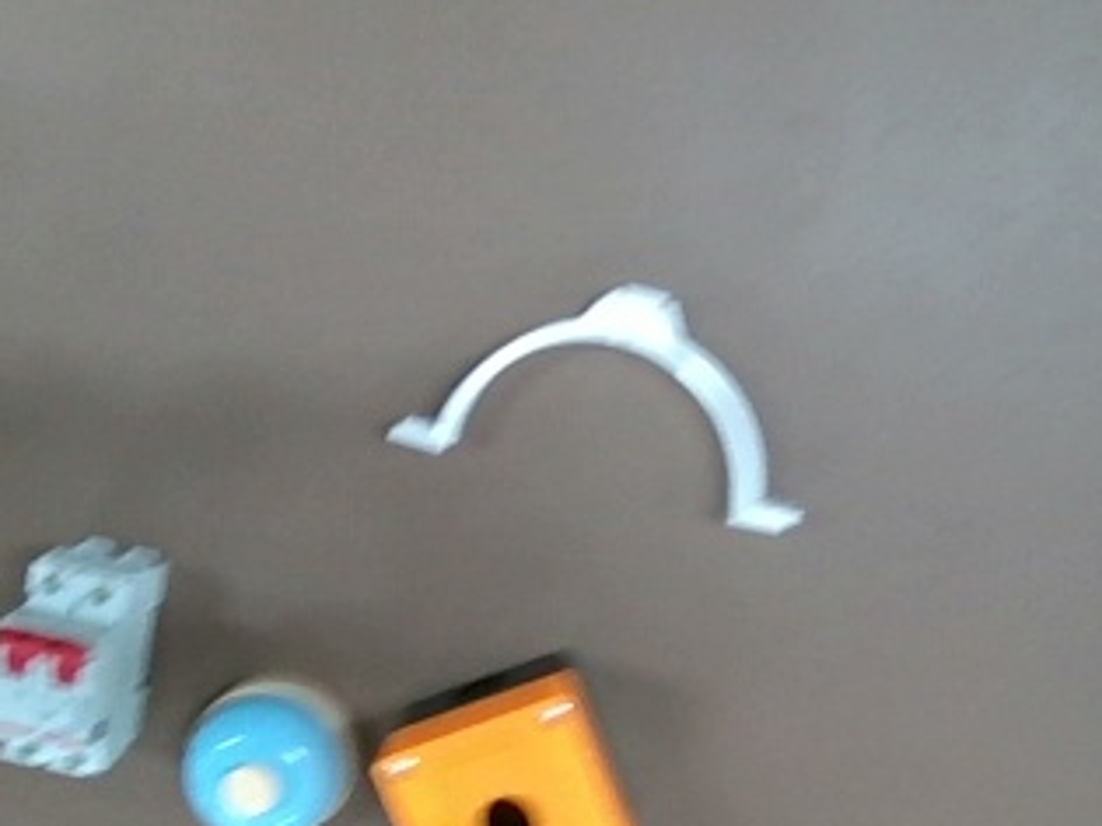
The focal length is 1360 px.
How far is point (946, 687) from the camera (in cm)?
54.3
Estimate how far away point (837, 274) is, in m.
0.508
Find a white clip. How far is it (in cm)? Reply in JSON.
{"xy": [634, 323], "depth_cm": 50.1}
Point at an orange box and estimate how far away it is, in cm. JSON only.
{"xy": [495, 778], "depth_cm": 48.4}
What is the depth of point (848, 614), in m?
0.536
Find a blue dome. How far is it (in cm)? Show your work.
Location: (271, 764)
Edge pixels: (190, 802), (343, 725)
Size in the image = sqrt((343 - 190)**2 + (802 - 725)**2) = 171 px
Actual size ~ 6.4 cm
Depth = focal length * actual size / size in the image = 1360 * 6.4 / 171 = 50.9 cm
